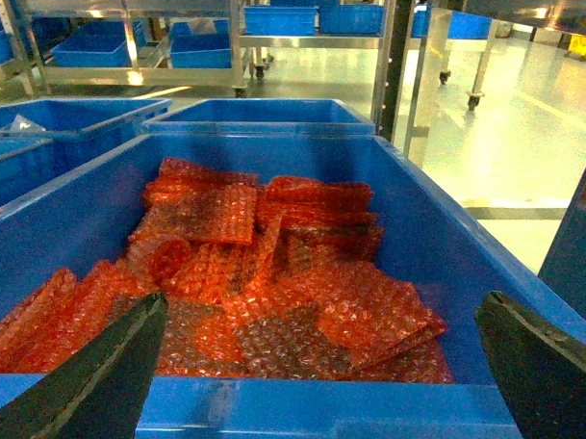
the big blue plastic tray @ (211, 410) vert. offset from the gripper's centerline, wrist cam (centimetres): down 5.2
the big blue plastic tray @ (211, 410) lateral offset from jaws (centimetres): left 3.4
